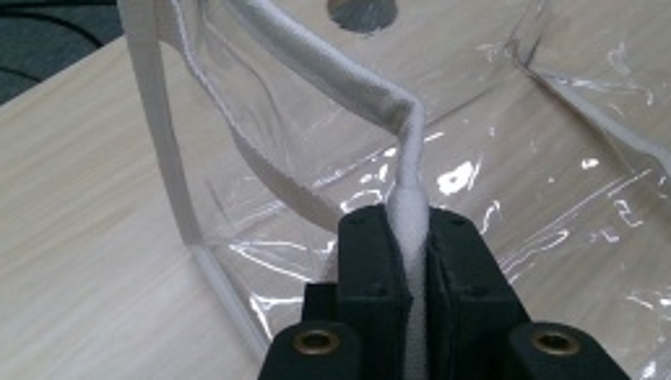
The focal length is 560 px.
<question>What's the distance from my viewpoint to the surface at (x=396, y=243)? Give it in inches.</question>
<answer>The camera is 3.8 inches from the surface at (x=396, y=243).</answer>
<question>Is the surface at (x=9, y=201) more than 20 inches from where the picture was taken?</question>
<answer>No</answer>
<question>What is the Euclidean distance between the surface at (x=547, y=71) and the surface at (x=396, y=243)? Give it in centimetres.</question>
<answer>Estimated: 31.5 centimetres.</answer>
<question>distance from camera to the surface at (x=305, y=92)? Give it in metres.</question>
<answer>It's roughly 0.357 metres from the lens.</answer>
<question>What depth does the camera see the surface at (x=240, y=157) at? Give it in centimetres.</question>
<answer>The camera is 34.2 centimetres from the surface at (x=240, y=157).</answer>
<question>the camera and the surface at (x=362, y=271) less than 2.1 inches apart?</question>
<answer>No</answer>
